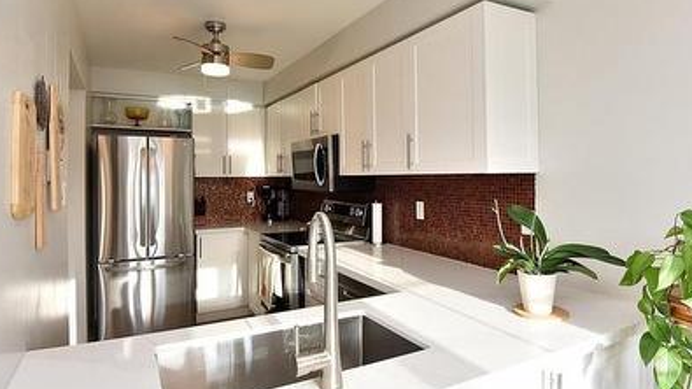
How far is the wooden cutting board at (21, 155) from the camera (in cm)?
96.2
